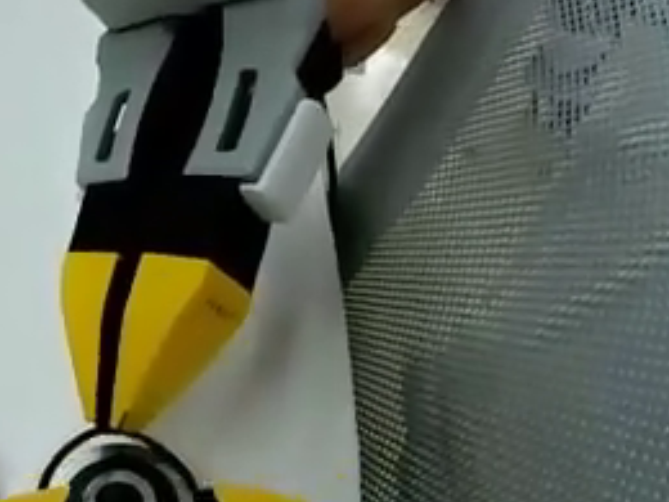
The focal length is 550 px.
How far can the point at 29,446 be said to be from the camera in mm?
146

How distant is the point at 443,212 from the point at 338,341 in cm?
7.1

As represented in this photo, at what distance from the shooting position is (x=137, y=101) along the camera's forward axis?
0.513 ft

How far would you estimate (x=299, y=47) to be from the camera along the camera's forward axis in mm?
143

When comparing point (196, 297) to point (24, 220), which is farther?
point (24, 220)

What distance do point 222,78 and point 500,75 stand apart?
133 mm

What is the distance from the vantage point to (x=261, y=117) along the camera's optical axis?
137mm

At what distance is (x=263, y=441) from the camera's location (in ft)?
0.562

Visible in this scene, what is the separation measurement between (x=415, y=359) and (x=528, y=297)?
0.055 m

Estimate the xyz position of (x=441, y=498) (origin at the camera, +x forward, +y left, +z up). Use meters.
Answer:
(0.174, -0.042, -0.083)

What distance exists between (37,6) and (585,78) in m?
0.570

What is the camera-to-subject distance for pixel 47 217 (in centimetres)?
23.2

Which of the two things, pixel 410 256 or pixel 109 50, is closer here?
pixel 109 50

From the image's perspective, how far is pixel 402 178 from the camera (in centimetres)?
26.1

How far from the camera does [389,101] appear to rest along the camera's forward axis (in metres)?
0.286

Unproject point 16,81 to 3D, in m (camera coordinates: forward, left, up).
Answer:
(0.344, 0.231, 0.131)

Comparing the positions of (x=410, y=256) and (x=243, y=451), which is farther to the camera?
(x=410, y=256)

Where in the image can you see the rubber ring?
[63, 446]
